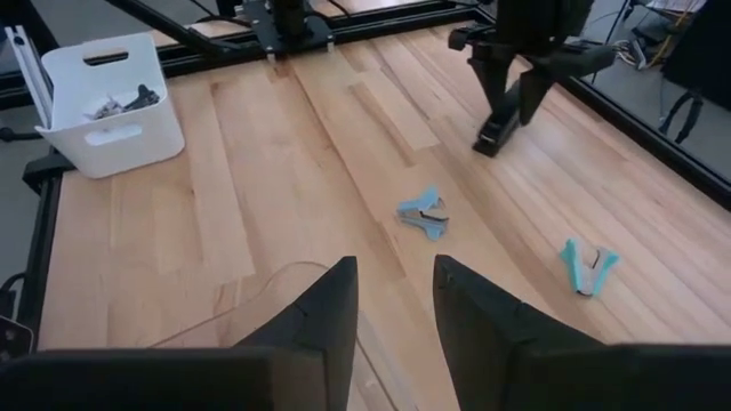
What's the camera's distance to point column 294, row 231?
16.1 inches.
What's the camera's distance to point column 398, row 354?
12.8 inches.
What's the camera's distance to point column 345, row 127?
20.6 inches.
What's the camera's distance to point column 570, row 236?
16.0 inches.
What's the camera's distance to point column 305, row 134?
20.2 inches.
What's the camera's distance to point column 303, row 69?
24.6 inches.
